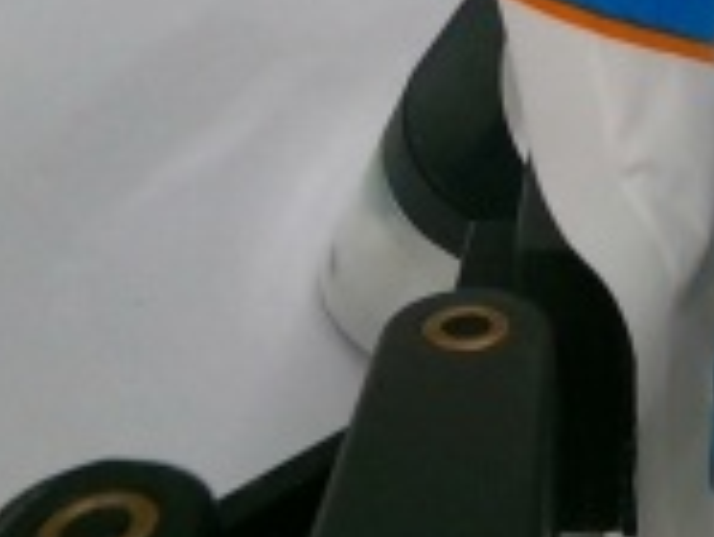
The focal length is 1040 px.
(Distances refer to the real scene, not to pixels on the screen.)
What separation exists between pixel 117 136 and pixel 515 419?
0.593 ft

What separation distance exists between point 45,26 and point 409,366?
0.190 m

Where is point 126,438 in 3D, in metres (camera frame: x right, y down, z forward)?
(-0.040, 0.031, 0.211)

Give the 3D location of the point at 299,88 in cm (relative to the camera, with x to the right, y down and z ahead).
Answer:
(-1.2, -4.1, 24.3)

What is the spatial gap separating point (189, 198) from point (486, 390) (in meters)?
0.169

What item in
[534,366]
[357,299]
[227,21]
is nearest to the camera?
[534,366]

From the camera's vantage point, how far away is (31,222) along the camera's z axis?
223 millimetres

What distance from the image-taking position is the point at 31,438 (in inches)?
8.22

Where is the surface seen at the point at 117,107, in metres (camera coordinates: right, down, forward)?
(-0.049, -0.035, 0.234)

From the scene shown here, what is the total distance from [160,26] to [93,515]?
19.2 centimetres

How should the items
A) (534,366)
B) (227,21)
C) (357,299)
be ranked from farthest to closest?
(227,21) > (357,299) > (534,366)

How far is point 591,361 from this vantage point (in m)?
0.083

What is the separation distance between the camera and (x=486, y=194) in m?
0.151

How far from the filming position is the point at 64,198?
0.225 metres

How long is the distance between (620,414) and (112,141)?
0.555ft

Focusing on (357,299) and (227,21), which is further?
(227,21)

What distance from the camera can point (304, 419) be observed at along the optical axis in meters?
0.218

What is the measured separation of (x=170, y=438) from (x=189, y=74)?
0.079m

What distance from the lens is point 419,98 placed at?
154 millimetres

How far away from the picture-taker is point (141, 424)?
0.212m

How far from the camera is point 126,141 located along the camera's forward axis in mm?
232
